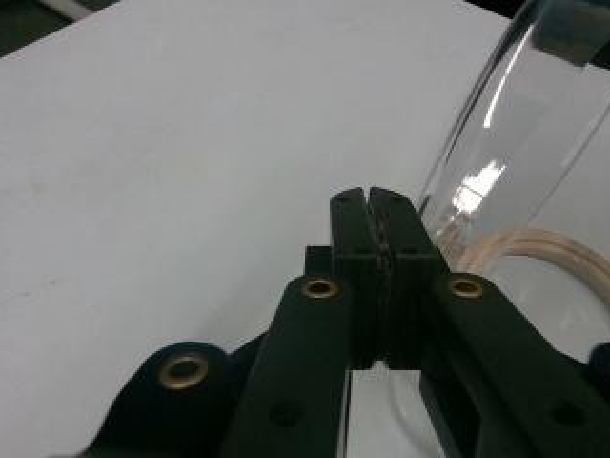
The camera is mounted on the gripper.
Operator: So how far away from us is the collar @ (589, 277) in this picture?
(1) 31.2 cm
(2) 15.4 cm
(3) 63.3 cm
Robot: 2
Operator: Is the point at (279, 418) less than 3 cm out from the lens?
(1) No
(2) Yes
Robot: 1
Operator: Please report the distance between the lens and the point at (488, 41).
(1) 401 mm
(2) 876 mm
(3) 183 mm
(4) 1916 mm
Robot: 1
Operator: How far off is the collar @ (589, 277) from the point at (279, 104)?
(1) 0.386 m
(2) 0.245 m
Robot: 2
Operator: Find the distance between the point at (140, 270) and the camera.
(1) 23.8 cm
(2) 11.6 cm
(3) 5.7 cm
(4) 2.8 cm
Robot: 1
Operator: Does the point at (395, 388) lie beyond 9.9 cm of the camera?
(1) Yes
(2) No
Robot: 1
